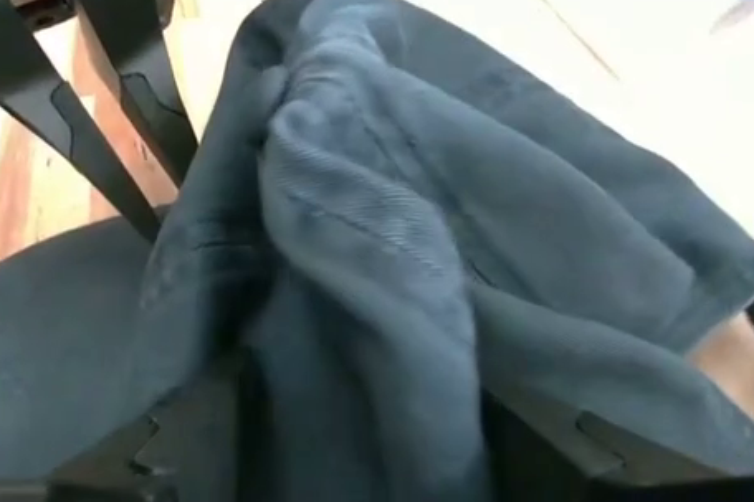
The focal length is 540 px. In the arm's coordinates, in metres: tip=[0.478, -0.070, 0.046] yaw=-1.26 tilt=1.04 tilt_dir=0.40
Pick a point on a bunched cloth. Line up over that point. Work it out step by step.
Bunched cloth: at (372, 258)
Going straight down, the gripper lands at: (351, 363)
Gap right in the picture ≈ 0.006 m
Gap up in the picture ≈ 0.004 m
Picture right, in the arm's axes = (cos(yaw), sin(yaw)) = (cos(-1.26), sin(-1.26)) = (0.306, -0.952)
Picture up, in the arm's axes = (-sin(yaw), cos(yaw)) = (0.952, 0.306)
Move = gap right × picture right + gap up × picture up = 0.006 × (0.306, -0.952) + 0.004 × (0.952, 0.306) = (0.006, -0.004) m
Goal = tip + move = (0.478, -0.070) + (0.006, -0.004) = (0.484, -0.074) m
Distance to move = √(0.006² + (-0.004)²) = 0.007 m
Lined up before moving (within 0.02 m)? 0.007 < 0.02, so yes
